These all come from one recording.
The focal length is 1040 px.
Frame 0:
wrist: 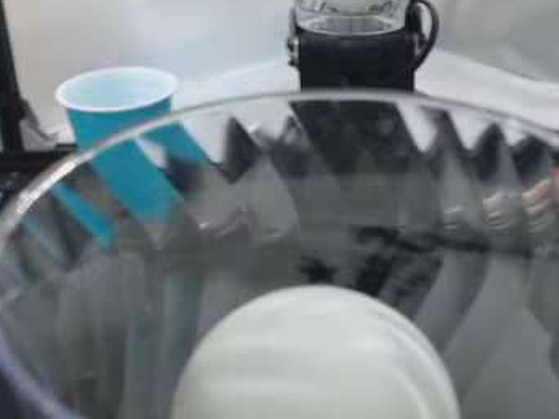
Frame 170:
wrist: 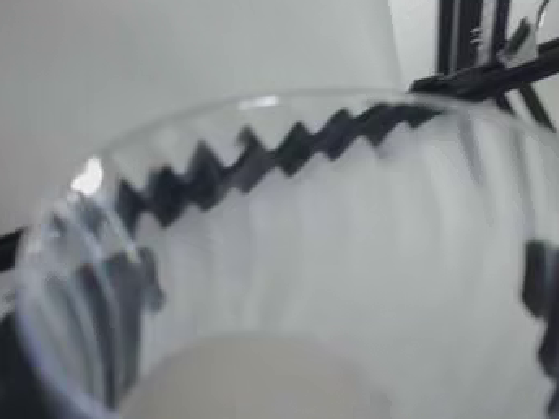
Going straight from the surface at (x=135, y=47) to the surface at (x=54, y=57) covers six centimetres.
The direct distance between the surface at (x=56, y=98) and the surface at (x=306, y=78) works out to nineteen centimetres.
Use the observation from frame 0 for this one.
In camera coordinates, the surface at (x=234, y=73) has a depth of one hundred eighteen centimetres.
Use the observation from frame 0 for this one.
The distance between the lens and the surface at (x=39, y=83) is one hundred eighteen centimetres.
